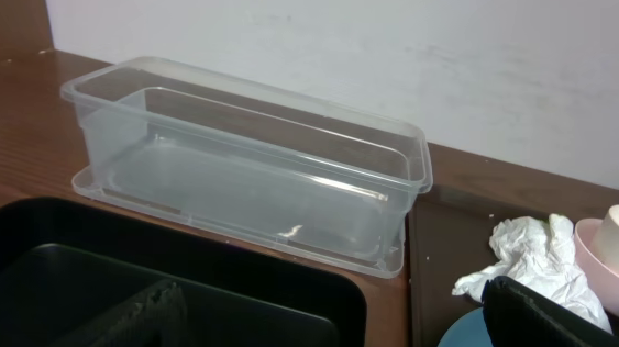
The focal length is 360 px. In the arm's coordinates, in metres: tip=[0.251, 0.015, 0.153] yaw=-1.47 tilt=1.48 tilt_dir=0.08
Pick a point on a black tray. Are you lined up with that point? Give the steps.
Black tray: at (70, 256)
Going straight down, the gripper lands: below the image
Error right in the image ≈ -0.172 m
Error up in the image ≈ 0.138 m
Image right, in the arm's axes = (cos(yaw), sin(yaw)) = (cos(-1.47), sin(-1.47)) = (0.101, -0.995)
Image up, in the arm's axes = (-sin(yaw), cos(yaw)) = (0.995, 0.101)
Move = error right × image right + error up × image up = -0.172 × (0.101, -0.995) + 0.138 × (0.995, 0.101) = (0.120, 0.185) m
Goal = tip + move = (0.251, 0.015) + (0.120, 0.185) = (0.371, 0.200) m
Distance to move = √(0.120² + 0.185²) = 0.221 m
Lined up (within 0.02 m)? 0.221 ≥ 0.02, so no
